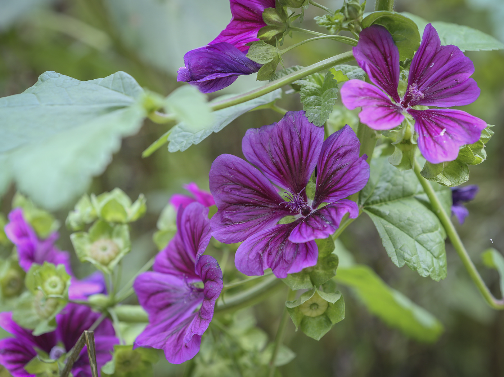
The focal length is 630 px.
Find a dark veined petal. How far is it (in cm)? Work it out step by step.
Position in the image: (242, 200)
Edge pixels: (225, 154), (254, 233)
Size in the image = sqrt((254 - 225)^2 + (233 - 154)^2) = 84 px
True size: about 2.4 cm
Depth = focal length * true size / size in the image = 630 * 2.4 / 84 = 18.0 cm
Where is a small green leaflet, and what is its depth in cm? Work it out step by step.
Position in the image: (406, 219)
Edge pixels: (373, 158), (439, 279)
Size in the image = sqrt((439 - 373)^2 + (279 - 158)^2) = 138 px
True size: about 4.3 cm
Depth = focal length * true size / size in the image = 630 * 4.3 / 138 = 19.6 cm
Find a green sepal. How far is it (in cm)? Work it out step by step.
Position in the image: (102, 244)
Edge pixels: (74, 248), (130, 241)
Size in the image = sqrt((130 - 74)^2 + (248 - 241)^2) = 56 px
True size: about 2.0 cm
Depth = focal length * true size / size in the image = 630 * 2.0 / 56 = 22.5 cm
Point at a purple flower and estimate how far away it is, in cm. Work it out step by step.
Position in the image: (292, 175)
Edge pixels: (235, 261), (345, 127)
Size in the image = sqrt((345 - 235)^2 + (261 - 127)^2) = 173 px
True size: about 4.9 cm
Depth = focal length * true size / size in the image = 630 * 4.9 / 173 = 17.8 cm
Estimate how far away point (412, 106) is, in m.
0.176
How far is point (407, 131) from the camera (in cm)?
16.5
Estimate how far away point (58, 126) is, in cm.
15.7
